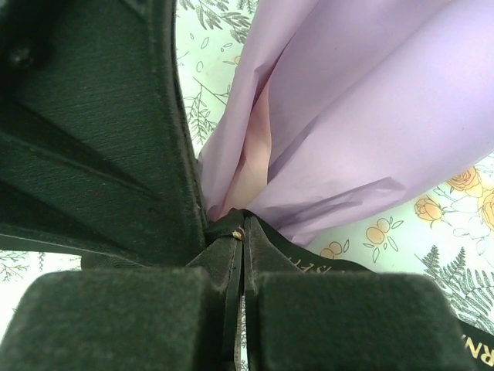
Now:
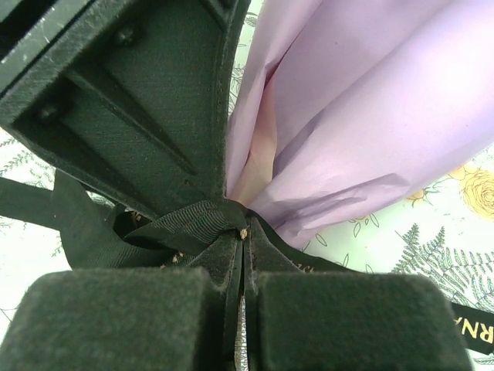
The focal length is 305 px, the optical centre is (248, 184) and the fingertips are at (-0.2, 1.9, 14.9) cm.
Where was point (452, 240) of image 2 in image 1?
[473, 261]
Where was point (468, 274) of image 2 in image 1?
[491, 296]
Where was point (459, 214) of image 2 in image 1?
[478, 233]
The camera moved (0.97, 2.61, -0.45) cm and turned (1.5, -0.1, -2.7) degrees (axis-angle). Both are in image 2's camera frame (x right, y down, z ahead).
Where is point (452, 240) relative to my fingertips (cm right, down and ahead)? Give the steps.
Same point in image 1: (473, 261)
Lens distortion: small
With the camera's turn undone = (473, 261) rotated by (-1.5, 0.1, 2.7) degrees = (471, 280)
Shift in y = 280 - 240 = 40 px
Pixels from centre = 280 - 184 = 96 px
Depth = (focal length * move down - pixels from centre * move ahead) / shift = (305 * 2.61 - 96 * (-0.45)) / 40 = (796.05 - (-43.2)) / 40 = 839.25 / 40 = 21.0 cm
Right of the camera ~ 14.3 cm
Down from the camera ~ 3.9 cm
Offset = (right, down, depth) - fingertips = (14.3, 3.9, 21.0) - (-0.2, 1.9, 14.9) = (14.5, 2.0, 6.1) cm
Would the fingertips close on that exact spot? no
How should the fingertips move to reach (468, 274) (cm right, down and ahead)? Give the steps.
Same point in image 1: (491, 296)
Lens distortion: small
With the camera's turn undone = (491, 296) rotated by (-1.5, 0.1, 2.7) degrees = (489, 317)
Shift in y = 317 - 274 = 43 px
Pixels from centre = 317 - 184 = 133 px
Depth = (focal length * move down - pixels from centre * move ahead) / shift = (305 * 2.61 - 133 * (-0.45)) / 43 = (796.05 - (-59.85)) / 43 = 855.9 / 43 = 19.9 cm
Right of the camera ~ 14.6 cm
Down from the camera ~ 6.0 cm
Offset = (right, down, depth) - fingertips = (14.6, 6.0, 19.9) - (-0.2, 1.9, 14.9) = (14.8, 4.1, 5.0) cm
Would the fingertips close on that exact spot? no
